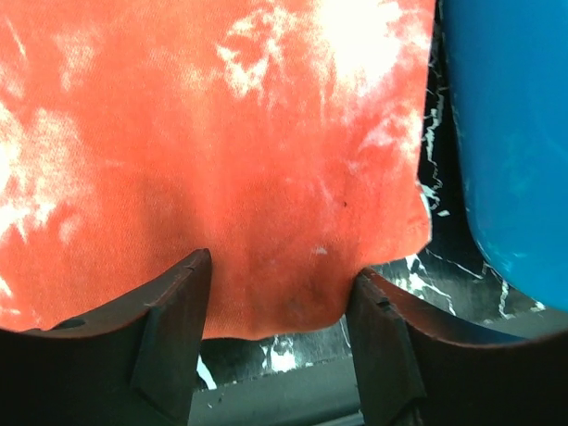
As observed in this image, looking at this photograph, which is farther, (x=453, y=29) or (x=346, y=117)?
(x=453, y=29)

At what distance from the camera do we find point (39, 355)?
0.044 meters

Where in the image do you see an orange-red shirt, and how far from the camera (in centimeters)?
(215, 131), 14.3 centimeters

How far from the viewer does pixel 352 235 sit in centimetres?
14.8

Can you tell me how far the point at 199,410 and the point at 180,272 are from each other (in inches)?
3.65

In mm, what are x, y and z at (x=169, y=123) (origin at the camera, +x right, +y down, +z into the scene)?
(-45, -35, 140)

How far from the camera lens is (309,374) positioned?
17.9cm

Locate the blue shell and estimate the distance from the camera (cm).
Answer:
[511,131], 14.3 cm

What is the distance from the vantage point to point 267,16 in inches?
5.51

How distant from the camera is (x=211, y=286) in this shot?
0.149m

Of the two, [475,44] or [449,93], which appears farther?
[449,93]

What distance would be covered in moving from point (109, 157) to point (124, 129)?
13 millimetres

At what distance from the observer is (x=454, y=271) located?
197 millimetres

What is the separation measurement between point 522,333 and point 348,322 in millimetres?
148

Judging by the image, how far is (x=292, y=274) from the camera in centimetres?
15.1

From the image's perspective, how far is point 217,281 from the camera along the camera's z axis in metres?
0.149

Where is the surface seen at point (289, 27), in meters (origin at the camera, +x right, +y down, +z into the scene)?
(0.002, -0.072, 0.141)

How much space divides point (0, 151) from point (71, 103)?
31 mm

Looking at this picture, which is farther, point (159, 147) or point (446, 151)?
point (446, 151)
